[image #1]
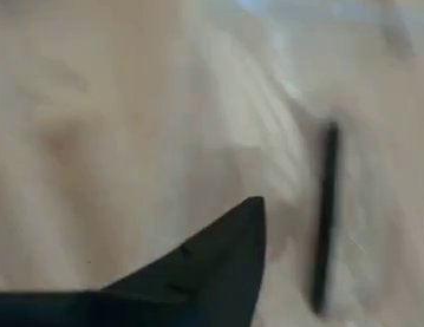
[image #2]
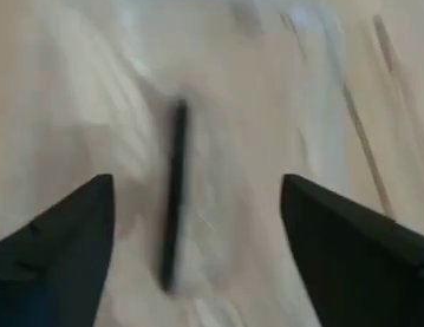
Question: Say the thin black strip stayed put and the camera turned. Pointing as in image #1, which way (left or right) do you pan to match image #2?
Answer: Right

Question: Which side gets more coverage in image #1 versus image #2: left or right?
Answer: Left

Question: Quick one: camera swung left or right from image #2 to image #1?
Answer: Left

